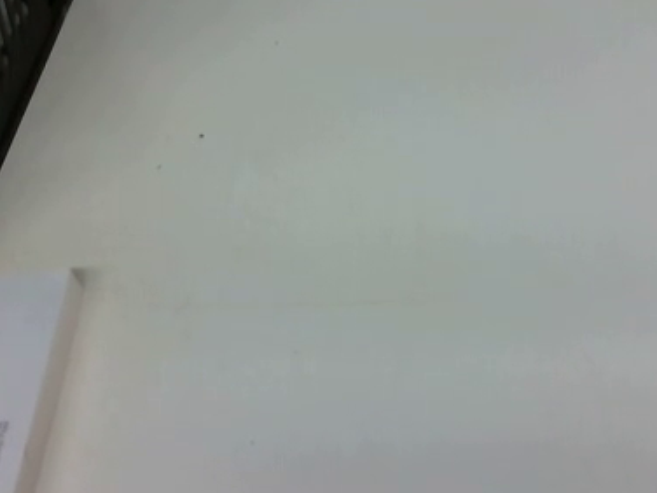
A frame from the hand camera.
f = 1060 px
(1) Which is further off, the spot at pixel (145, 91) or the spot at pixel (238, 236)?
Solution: The spot at pixel (145, 91)
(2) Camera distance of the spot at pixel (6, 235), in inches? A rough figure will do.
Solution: 20 inches
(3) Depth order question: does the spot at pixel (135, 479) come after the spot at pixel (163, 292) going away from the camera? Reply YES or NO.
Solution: NO
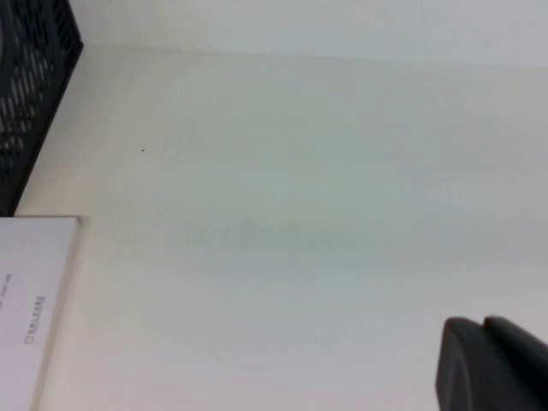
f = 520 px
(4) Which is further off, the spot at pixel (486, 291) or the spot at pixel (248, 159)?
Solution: The spot at pixel (248, 159)
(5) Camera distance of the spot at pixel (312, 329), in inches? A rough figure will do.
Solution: 17 inches
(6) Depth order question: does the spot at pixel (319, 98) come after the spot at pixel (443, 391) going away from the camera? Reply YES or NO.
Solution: YES
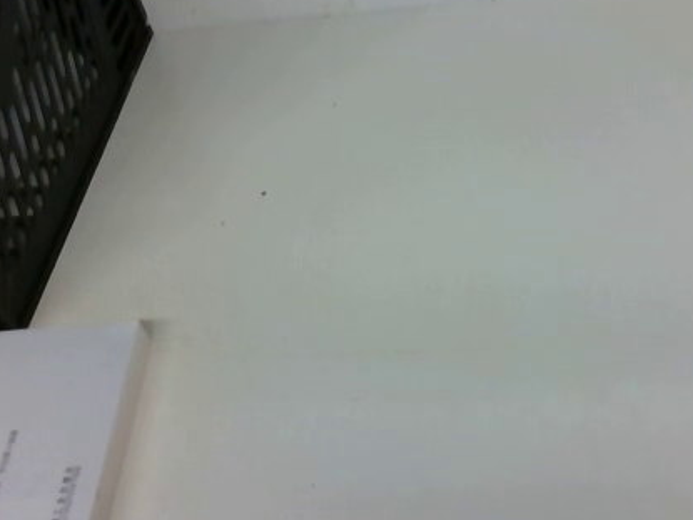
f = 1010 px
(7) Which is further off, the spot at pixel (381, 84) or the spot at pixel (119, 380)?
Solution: The spot at pixel (381, 84)
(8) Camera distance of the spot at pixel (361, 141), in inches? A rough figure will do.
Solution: 22 inches
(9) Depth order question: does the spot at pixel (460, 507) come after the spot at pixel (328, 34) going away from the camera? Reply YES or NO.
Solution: NO
